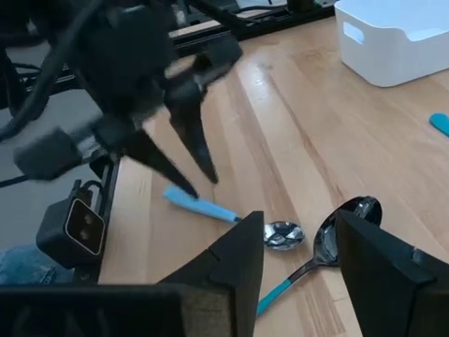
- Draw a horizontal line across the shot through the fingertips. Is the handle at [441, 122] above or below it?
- Above
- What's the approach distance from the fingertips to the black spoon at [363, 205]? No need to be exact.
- 12 centimeters
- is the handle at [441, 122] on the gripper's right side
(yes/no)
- Yes
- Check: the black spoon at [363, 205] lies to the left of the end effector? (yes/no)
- No
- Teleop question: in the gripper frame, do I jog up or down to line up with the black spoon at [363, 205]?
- Down
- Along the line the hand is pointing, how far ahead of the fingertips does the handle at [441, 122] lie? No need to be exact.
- 23 centimeters
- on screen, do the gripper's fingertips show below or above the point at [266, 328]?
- Above
